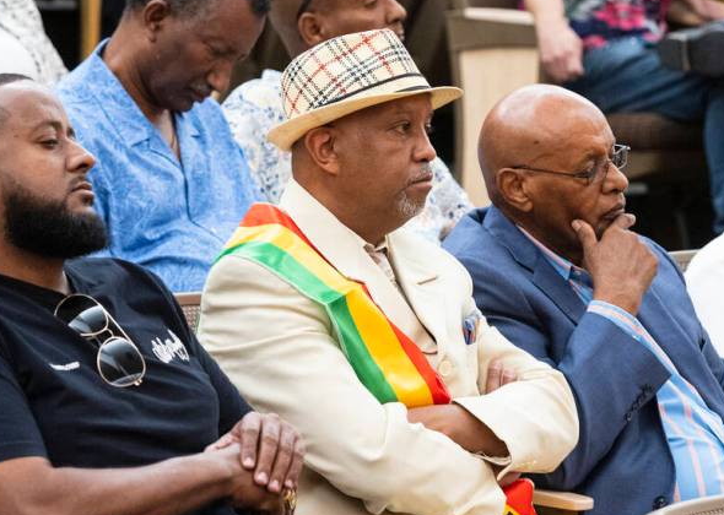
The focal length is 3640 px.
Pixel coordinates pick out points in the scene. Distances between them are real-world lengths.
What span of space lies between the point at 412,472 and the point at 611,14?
5673 mm

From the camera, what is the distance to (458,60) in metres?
10.7

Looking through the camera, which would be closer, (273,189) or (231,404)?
(231,404)

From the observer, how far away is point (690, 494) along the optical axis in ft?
19.8

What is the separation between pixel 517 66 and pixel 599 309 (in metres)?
4.68

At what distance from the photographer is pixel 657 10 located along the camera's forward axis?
10.9 meters

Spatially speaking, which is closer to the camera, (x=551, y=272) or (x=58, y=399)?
(x=58, y=399)

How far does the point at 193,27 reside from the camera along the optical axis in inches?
282

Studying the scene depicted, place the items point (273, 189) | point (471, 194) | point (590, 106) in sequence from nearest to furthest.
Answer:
1. point (590, 106)
2. point (273, 189)
3. point (471, 194)

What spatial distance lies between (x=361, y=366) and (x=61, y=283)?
0.54m

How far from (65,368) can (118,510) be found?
321mm

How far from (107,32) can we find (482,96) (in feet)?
3.70

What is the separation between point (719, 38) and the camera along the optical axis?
1041cm

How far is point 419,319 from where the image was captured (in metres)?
5.66

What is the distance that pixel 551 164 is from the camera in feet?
20.8

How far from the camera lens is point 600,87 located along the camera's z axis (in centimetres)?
1071

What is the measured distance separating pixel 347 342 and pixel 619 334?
0.70 m

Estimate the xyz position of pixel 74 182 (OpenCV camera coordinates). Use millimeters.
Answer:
(-403, -106, 5110)

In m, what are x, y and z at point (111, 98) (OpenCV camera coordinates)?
(-0.49, -0.31, 7.15)

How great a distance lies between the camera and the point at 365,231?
5767mm

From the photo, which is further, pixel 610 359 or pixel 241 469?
pixel 610 359

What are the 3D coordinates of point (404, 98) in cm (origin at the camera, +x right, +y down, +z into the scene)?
(7, -25, 574)

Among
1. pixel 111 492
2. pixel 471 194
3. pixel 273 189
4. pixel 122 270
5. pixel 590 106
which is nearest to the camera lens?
pixel 111 492
